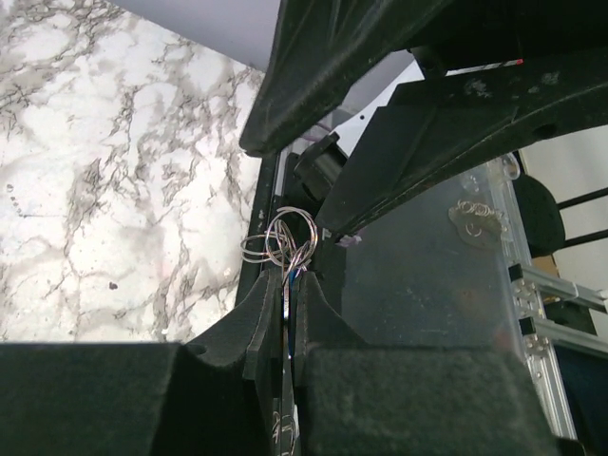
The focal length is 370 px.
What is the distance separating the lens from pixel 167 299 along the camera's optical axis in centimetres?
43.1

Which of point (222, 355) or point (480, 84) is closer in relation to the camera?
point (222, 355)

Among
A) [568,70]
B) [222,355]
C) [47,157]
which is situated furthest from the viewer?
[47,157]

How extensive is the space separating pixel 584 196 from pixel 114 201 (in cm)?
152.8

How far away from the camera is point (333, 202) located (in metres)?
0.146

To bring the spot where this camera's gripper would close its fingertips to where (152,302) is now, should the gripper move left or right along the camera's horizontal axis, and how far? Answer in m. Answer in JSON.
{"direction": "left", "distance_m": 0.169}

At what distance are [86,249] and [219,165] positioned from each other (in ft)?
0.701

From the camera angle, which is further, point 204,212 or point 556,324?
point 556,324

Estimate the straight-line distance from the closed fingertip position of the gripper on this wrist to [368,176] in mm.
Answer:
51

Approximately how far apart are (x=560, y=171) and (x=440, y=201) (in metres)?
2.222

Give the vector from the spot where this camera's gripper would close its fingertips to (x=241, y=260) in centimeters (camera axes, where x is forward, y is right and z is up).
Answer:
(34.8, -8.0, -1.9)

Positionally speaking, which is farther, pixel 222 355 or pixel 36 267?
pixel 36 267

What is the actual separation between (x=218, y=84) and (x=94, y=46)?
185mm

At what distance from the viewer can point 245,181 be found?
1.825ft

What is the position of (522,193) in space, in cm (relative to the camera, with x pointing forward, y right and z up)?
(126.9, 74.2, 13.5)

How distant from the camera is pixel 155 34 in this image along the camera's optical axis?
0.604m

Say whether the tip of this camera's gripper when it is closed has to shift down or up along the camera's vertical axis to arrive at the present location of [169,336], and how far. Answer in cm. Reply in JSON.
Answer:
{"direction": "down", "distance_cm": 9.8}

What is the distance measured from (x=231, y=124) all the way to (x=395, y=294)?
0.375 metres

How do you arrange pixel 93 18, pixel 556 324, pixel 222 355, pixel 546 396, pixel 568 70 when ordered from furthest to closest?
pixel 556 324 > pixel 546 396 > pixel 93 18 > pixel 568 70 > pixel 222 355

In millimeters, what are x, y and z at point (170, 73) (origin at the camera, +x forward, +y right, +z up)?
(582, -215, 250)

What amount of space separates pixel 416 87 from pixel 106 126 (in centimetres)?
46.9

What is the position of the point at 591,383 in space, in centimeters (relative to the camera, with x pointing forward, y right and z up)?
(74.9, 57.8, -30.7)

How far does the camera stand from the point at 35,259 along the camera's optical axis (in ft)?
1.275

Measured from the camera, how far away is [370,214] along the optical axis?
0.136 metres

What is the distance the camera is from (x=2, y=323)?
1.158ft

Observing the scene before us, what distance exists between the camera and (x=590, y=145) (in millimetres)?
2294

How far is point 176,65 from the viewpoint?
59.6 centimetres
